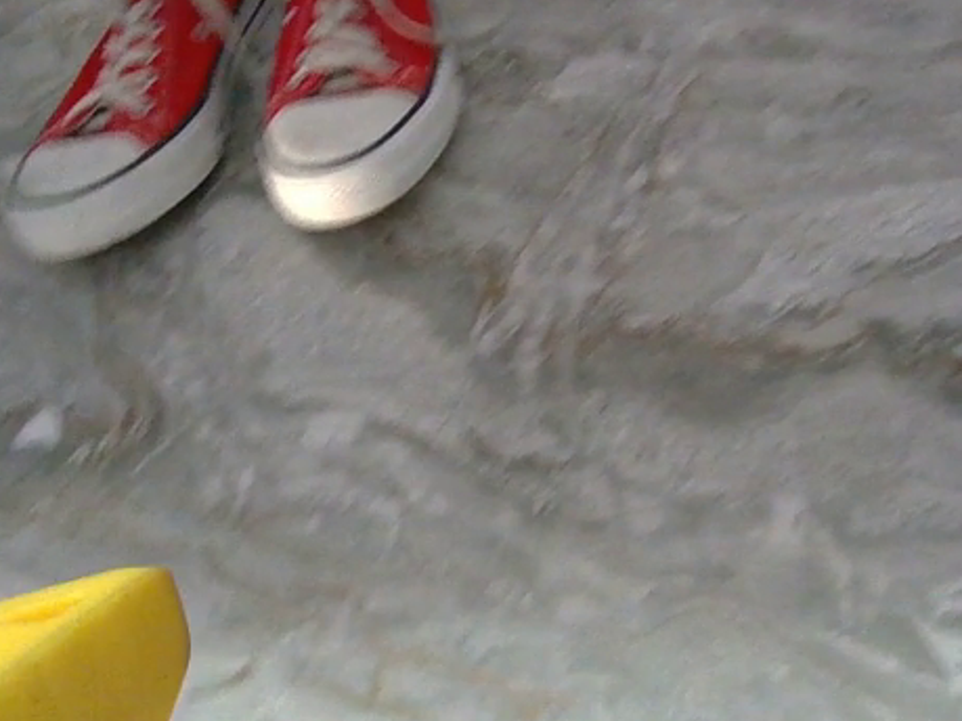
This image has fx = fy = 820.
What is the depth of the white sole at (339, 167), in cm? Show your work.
True size ≈ 9.4 cm
Edge pixels: (271, 202), (459, 109)
Apparent size = √((459 - 271)² + (202 - 109)²) = 210 px
Distance from the camera = focal length · true size / apparent size = 820 · 9.4 / 210 = 36.7 cm
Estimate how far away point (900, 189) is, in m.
0.330
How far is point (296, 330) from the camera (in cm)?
34.5
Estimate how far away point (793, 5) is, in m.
0.402
